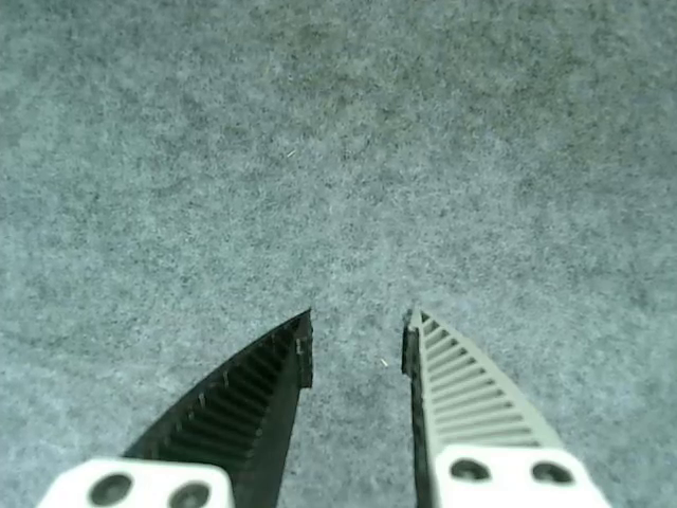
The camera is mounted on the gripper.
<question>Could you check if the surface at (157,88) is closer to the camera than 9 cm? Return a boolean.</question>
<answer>False</answer>
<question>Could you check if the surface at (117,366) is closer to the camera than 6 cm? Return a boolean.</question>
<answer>False</answer>
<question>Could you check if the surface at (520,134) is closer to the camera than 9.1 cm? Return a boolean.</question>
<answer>False</answer>
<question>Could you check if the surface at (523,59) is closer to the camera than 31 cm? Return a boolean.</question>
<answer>True</answer>
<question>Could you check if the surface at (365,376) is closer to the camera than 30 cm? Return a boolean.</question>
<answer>True</answer>
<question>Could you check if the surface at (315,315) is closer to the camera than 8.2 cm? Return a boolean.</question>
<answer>False</answer>
